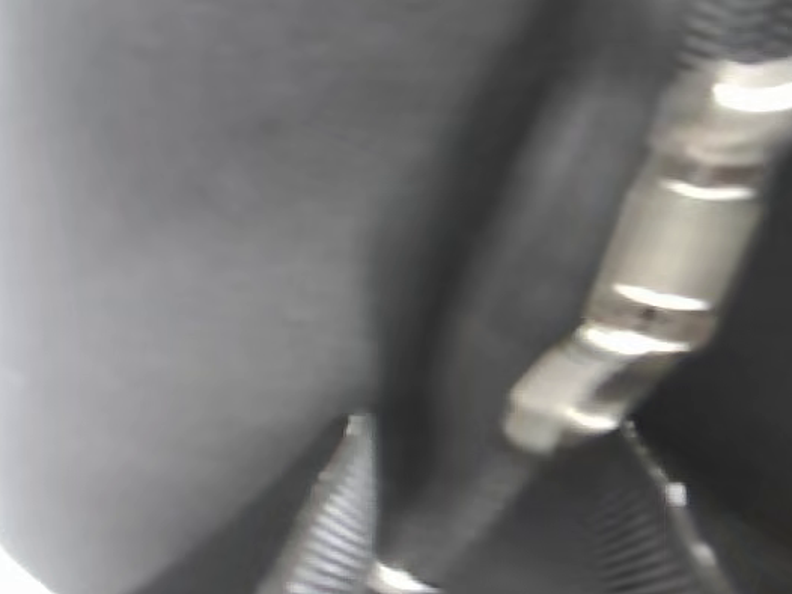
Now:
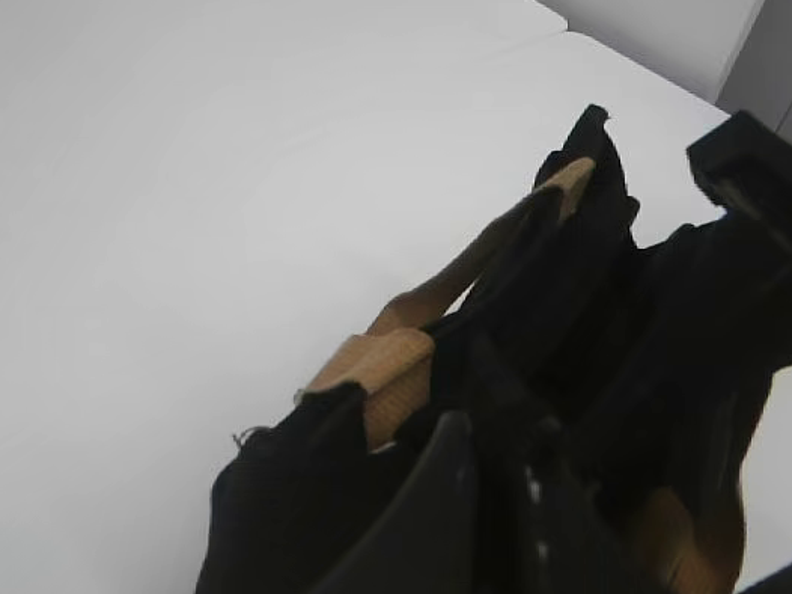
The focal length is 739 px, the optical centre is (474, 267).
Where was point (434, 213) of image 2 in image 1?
out of view
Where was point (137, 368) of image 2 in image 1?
out of view
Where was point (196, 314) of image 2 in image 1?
out of view
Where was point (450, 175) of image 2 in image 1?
out of view
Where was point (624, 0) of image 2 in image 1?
out of view
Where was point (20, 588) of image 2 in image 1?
out of view
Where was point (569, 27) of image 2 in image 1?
out of view
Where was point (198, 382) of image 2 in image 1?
out of view
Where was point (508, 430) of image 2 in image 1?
on the gripper
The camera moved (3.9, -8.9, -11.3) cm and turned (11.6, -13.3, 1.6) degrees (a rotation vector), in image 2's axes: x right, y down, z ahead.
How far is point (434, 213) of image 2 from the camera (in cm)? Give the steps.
In image 1: out of view, so can't triangulate
Depth by eye ≈ 53.1 cm
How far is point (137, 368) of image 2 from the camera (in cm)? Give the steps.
In image 1: out of view, so can't triangulate
Depth by eye ≈ 40.1 cm
